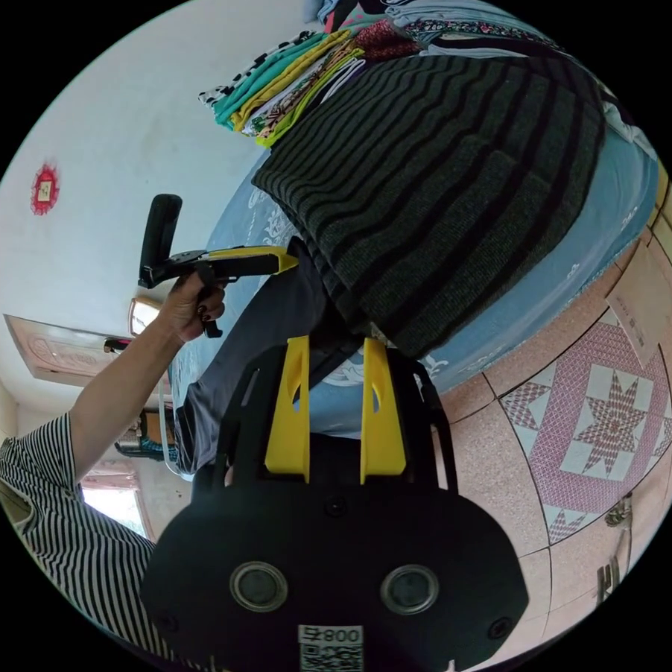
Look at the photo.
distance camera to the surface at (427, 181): 157 millimetres
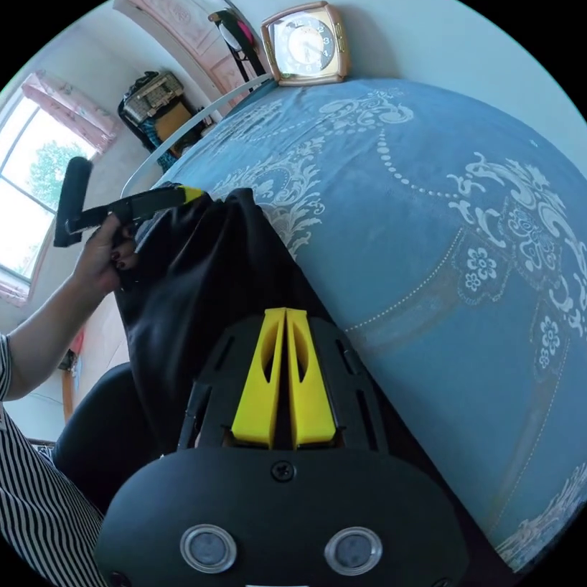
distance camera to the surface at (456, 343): 183 millimetres
